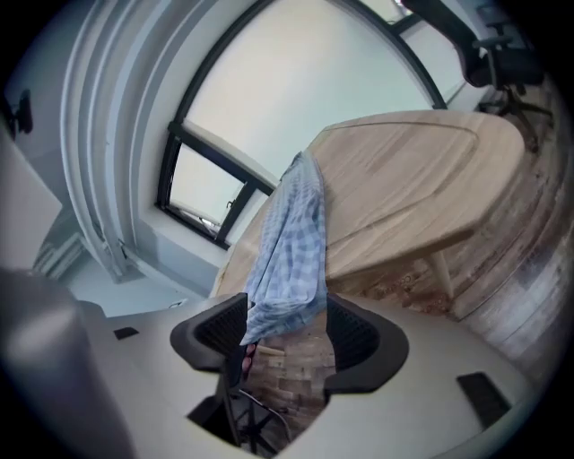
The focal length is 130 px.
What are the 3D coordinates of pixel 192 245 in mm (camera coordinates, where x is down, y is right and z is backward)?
(196, -1014, -1328)

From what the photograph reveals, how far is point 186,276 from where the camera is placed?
5.218 ft

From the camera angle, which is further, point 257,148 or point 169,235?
point 169,235

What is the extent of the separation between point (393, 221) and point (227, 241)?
1.710m

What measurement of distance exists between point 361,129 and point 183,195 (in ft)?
5.656

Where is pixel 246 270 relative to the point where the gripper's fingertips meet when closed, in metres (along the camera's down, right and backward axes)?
(0.077, -0.108, -0.286)

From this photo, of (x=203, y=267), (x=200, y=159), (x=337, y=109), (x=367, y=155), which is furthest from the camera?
(x=203, y=267)

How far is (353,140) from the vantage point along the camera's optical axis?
237mm

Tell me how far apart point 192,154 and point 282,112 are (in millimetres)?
902

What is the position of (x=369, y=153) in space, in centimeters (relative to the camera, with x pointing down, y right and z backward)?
(-11.0, 12.8, -16.7)

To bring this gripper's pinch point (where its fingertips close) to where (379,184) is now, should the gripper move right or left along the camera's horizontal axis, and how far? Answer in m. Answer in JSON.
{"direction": "right", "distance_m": 0.112}

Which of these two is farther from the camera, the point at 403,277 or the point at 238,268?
the point at 238,268

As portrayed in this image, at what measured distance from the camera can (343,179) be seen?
0.648ft

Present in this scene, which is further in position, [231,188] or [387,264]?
[231,188]

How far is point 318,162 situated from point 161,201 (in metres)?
1.770

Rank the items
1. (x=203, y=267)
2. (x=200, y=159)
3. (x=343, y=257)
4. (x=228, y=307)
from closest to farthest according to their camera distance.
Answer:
(x=228, y=307), (x=343, y=257), (x=200, y=159), (x=203, y=267)

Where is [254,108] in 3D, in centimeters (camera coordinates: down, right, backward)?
(-91.5, -22.9, -83.4)

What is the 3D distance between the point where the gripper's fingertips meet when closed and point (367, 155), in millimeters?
219

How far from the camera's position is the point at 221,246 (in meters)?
1.563

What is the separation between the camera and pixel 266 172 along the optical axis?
1.139m

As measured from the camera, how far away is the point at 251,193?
46.59 inches

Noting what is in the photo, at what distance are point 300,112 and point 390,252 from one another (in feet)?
3.839

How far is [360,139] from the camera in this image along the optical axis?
0.215m

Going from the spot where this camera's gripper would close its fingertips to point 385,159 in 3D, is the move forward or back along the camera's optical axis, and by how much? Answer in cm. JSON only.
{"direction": "forward", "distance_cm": 2.8}

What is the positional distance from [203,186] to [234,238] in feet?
2.260

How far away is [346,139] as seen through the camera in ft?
0.891

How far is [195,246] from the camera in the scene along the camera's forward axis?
1348 millimetres
